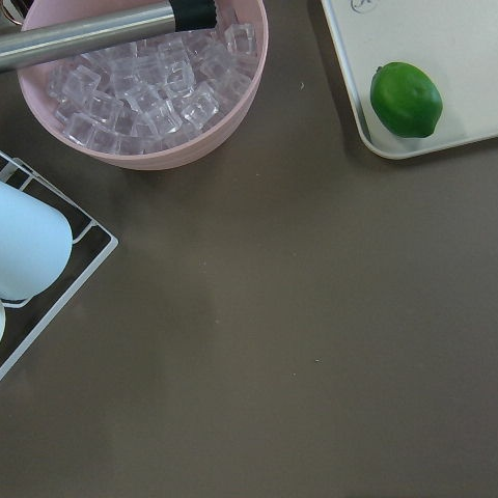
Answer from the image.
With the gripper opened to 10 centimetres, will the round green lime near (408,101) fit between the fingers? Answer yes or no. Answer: Yes.
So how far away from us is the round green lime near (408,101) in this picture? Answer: About 394 millimetres.
